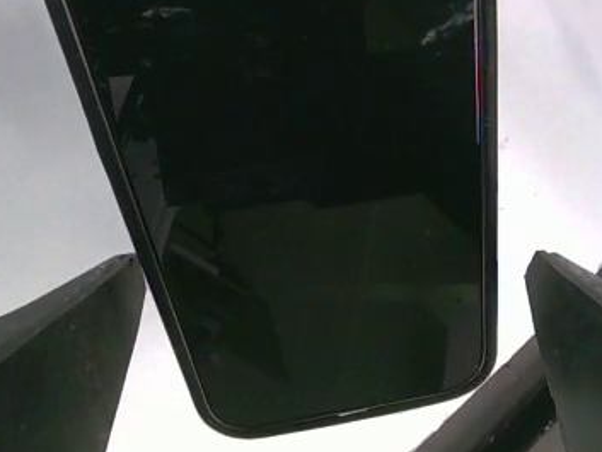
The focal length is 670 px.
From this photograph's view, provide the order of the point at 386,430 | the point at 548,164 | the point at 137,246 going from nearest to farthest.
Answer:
the point at 137,246, the point at 386,430, the point at 548,164

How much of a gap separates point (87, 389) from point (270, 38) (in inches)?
2.80

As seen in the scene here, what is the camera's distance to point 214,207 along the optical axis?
0.134m

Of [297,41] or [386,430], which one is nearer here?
[297,41]

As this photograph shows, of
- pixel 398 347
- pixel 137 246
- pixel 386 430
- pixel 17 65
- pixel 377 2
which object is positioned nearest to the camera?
pixel 377 2

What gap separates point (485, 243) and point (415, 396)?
46mm

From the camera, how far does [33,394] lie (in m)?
0.103

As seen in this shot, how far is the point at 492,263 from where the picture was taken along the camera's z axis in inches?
5.86

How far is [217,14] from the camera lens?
11.4cm

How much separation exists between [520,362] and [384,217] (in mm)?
210

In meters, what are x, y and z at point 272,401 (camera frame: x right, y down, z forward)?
(-0.007, 0.042, 0.165)

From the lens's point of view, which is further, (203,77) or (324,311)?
(324,311)

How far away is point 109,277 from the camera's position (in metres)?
0.134

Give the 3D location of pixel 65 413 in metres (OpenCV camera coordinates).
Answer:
(-0.039, 0.031, 0.115)

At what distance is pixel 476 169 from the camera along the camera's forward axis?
13.5 cm

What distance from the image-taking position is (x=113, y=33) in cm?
11.3

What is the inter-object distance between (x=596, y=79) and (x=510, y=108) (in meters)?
0.056

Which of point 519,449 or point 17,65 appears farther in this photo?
point 519,449

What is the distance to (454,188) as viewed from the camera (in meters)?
0.137

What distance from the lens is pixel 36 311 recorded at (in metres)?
0.113

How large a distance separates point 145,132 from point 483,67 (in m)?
0.065

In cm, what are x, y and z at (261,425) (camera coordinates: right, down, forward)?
(-0.9, 4.9, 16.9)

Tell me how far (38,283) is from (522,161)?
21.6 cm
